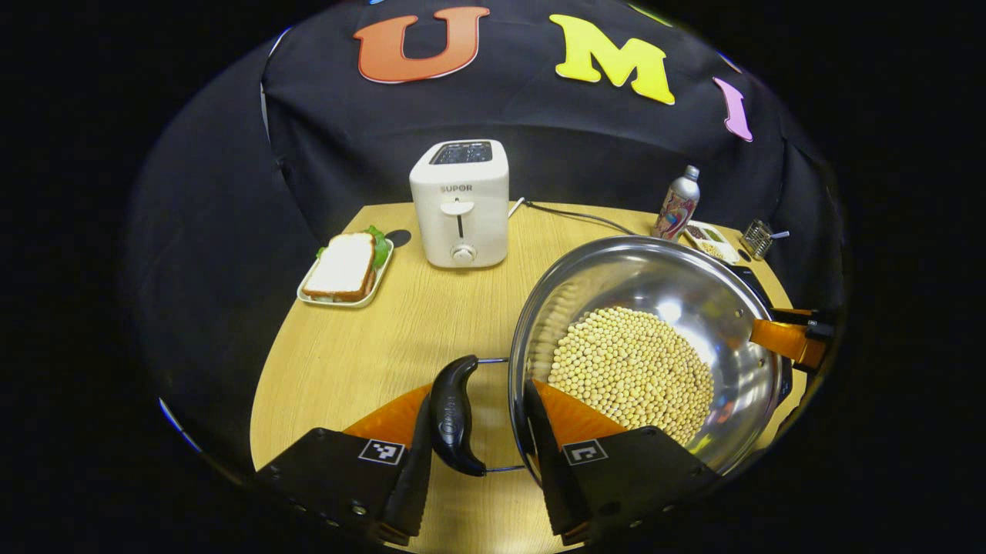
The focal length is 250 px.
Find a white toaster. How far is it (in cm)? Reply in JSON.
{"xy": [460, 174], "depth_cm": 24.1}
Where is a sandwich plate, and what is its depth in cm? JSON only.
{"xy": [306, 298], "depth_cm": 27.3}
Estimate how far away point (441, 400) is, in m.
0.103
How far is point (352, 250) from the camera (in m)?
0.310
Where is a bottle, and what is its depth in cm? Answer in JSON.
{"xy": [679, 205], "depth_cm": 31.0}
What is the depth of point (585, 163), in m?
0.507
